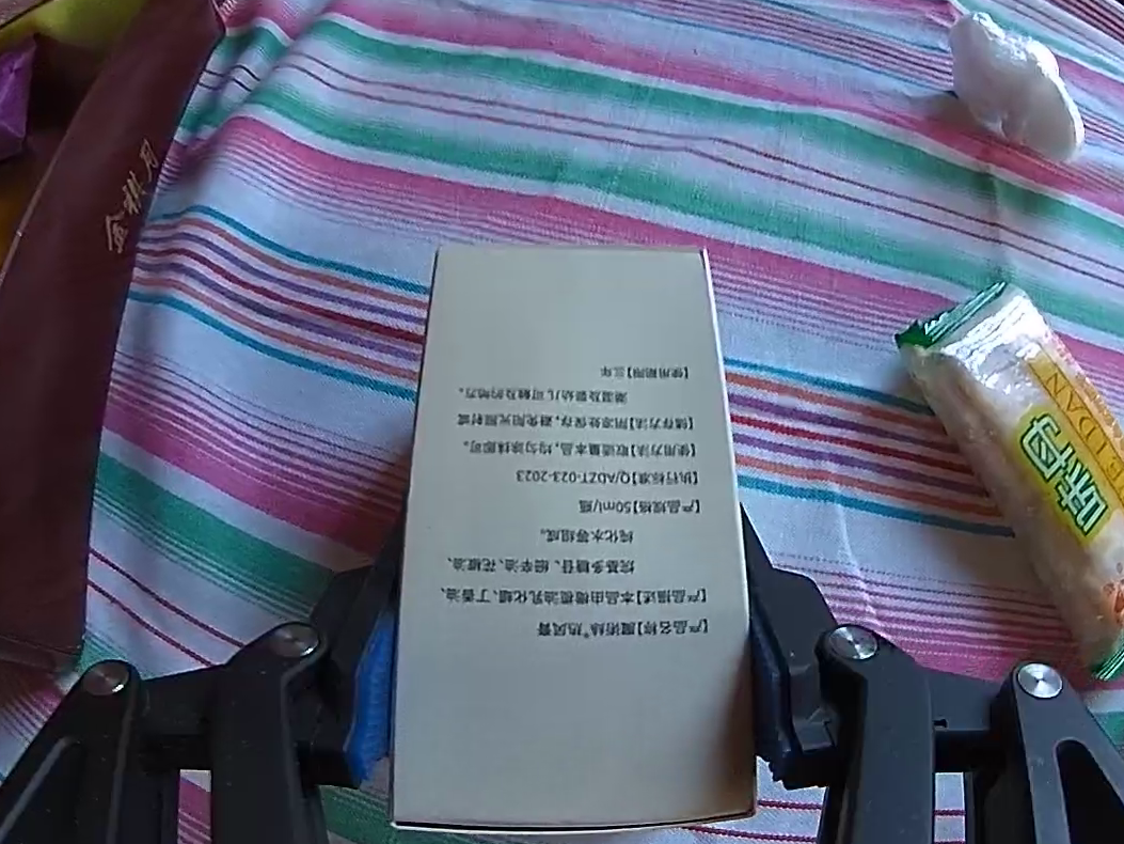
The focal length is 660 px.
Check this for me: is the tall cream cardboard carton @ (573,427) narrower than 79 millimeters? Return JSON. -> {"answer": true}
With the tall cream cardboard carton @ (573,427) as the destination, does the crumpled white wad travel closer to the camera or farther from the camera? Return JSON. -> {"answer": "closer"}
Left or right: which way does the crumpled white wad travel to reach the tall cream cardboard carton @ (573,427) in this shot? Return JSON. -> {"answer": "left"}
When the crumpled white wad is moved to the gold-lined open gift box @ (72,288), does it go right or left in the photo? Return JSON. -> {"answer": "left"}
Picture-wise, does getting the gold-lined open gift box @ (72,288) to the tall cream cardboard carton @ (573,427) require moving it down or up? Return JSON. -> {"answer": "down"}
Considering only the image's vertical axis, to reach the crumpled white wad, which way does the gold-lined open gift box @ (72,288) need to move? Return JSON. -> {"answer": "up"}
